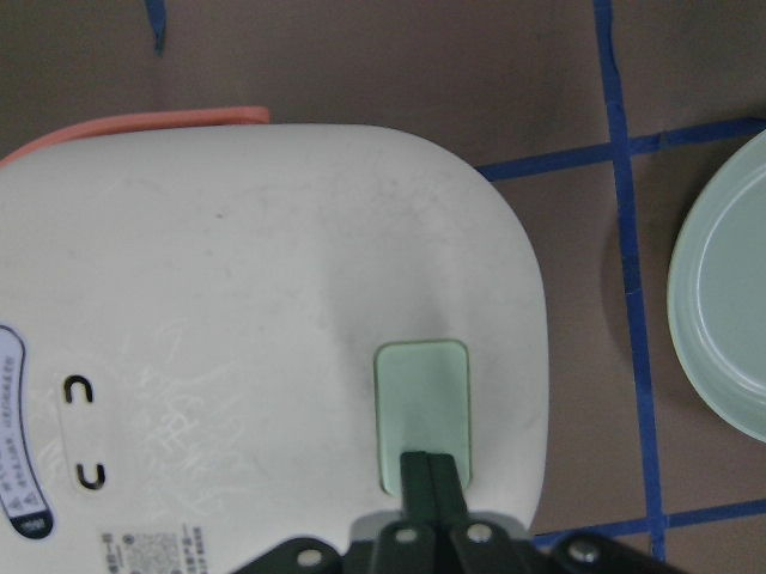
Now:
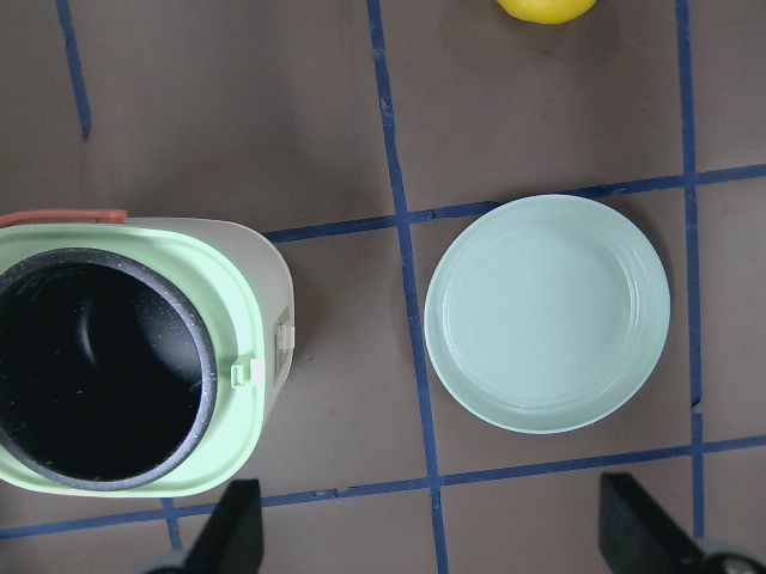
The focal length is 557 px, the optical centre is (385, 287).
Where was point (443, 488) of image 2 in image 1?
[669, 532]
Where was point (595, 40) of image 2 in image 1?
out of view
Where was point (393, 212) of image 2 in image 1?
[607, 139]
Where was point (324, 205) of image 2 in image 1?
[507, 132]
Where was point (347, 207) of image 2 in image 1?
[540, 134]
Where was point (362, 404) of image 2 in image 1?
[556, 419]
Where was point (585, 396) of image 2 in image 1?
out of view
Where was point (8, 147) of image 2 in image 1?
[50, 70]
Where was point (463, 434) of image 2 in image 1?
[700, 455]
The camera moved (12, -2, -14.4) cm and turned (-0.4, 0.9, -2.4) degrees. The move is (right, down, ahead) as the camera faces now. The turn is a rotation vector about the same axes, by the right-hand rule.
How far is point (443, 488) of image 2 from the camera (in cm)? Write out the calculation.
Same point in image 1: (669, 532)
Lens distortion: small
Corrected for the turn = (669, 532) rotated by (0.4, -0.9, 2.4) degrees = (647, 537)
Disparity in x = 647 - 443 = 204 px
Pixels from centre = 647 - 385 = 262 px
Depth = (focal length × move right - pixels from centre × move ahead) / disparity = (557 × 12 - 262 × (-14.4)) / 204 = (6684 - (-3772.8)) / 204 = 10456.8 / 204 = 51.3 cm
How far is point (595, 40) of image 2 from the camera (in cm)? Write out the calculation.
Same point in image 1: out of view, so can't triangulate
Depth ≈ 44.0 cm
